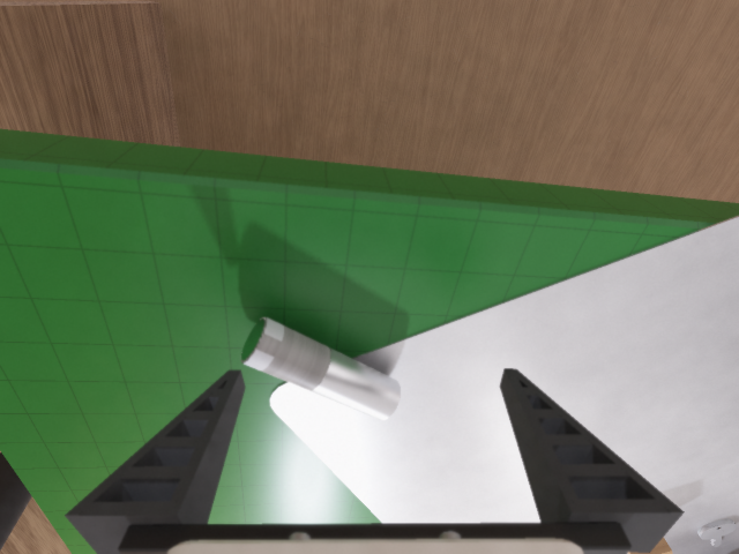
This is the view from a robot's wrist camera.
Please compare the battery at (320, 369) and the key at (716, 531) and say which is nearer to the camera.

battery

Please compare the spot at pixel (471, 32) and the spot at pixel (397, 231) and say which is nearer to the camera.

spot at pixel (397, 231)

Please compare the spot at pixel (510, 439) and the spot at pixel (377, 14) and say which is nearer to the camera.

spot at pixel (510, 439)

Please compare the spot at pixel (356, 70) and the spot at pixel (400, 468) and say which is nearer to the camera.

spot at pixel (400, 468)

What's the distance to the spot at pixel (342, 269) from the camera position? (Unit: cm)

14.1

